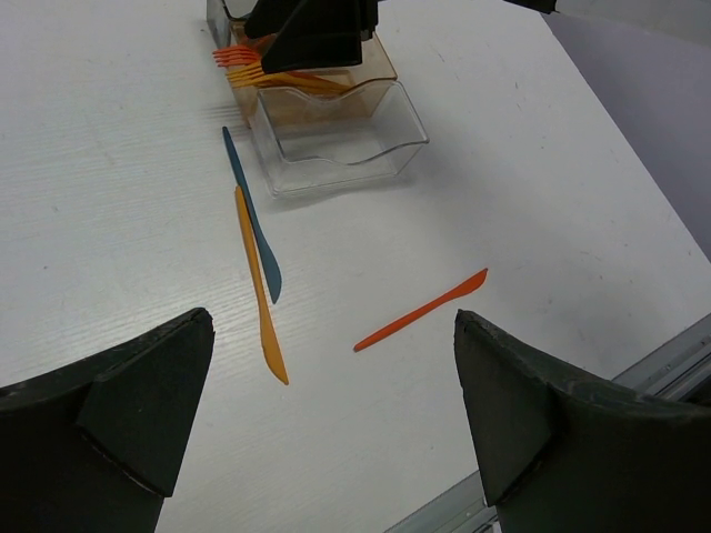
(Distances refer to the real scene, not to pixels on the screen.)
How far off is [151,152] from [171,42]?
0.143m

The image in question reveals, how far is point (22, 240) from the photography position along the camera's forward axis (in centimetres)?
33.8

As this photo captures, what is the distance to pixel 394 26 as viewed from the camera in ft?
1.949

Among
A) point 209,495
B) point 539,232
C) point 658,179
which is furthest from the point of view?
point 658,179

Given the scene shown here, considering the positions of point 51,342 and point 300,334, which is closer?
point 51,342

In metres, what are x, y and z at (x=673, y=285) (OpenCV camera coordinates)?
(0.444, 0.021, 0.587)

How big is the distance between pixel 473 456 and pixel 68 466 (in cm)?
38.6

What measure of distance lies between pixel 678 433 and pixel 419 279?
40.4 centimetres

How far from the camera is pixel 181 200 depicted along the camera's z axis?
395 millimetres

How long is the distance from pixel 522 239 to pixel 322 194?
0.250 metres

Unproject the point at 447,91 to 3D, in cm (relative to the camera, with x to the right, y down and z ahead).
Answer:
(13.3, -23.9, 58.0)

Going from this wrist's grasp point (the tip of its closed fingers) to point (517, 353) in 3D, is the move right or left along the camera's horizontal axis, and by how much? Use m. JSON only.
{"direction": "right", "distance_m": 0.045}

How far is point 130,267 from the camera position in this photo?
14.08 inches

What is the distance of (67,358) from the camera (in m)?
0.318

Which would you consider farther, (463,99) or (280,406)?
(463,99)

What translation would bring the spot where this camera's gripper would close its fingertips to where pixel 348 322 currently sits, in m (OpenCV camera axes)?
(0.006, 0.031, 0.255)

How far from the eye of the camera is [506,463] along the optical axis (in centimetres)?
9.9

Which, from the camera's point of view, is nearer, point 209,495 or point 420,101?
point 209,495

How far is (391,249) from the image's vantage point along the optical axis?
45.2 centimetres

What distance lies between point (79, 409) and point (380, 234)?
0.391m

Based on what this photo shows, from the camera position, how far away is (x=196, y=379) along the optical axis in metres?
0.134

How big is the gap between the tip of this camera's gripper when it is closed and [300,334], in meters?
0.242

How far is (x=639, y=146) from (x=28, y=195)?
2.798 feet

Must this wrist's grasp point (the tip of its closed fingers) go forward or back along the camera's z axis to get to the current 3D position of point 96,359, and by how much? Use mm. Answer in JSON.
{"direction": "back", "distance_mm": 51}

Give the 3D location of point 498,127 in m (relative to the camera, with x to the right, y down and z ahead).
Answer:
(0.204, -0.194, 0.587)

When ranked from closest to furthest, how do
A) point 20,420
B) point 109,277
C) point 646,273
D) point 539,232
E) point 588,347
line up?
point 20,420 < point 109,277 < point 588,347 < point 539,232 < point 646,273

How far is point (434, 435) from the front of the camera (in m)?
0.391
